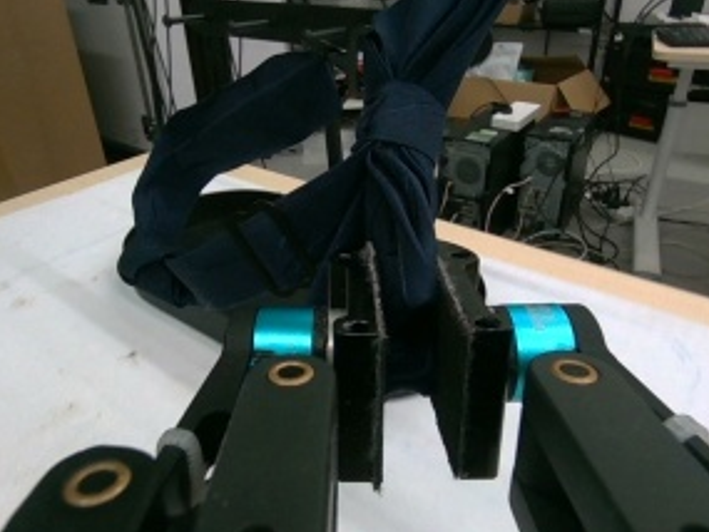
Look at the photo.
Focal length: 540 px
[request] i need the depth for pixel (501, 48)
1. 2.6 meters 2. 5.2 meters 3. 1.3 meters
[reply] 1
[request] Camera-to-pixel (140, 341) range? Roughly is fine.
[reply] 0.4 meters
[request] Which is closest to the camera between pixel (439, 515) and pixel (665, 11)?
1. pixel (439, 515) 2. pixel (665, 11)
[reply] 1
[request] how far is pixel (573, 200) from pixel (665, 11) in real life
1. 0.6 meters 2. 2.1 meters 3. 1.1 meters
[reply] 1
